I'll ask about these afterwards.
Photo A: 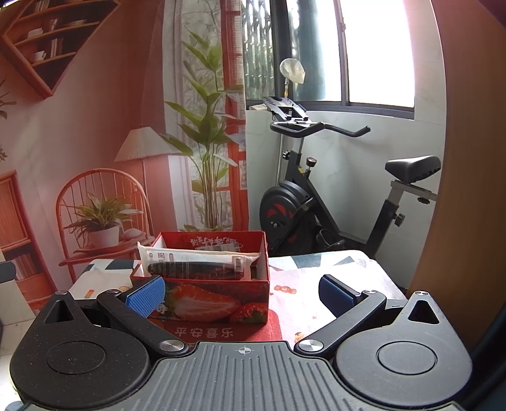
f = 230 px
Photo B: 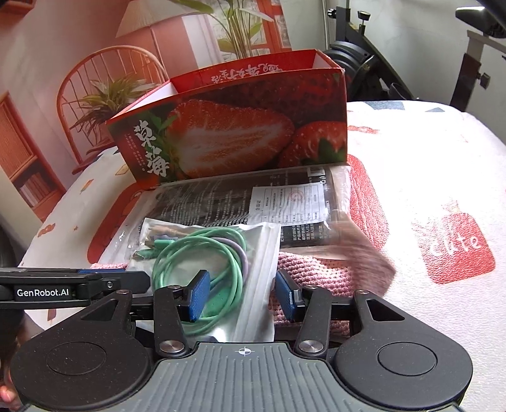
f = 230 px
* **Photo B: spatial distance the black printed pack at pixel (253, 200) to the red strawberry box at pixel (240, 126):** 0.09 metres
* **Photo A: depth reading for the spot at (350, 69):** 1.15 metres
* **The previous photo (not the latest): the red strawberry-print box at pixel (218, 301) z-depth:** 0.48 metres
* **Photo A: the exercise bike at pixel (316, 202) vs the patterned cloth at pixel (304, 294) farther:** The exercise bike
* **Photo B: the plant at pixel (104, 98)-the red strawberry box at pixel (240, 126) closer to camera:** The red strawberry box
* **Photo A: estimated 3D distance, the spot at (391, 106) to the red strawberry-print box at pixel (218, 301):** 1.32 metres
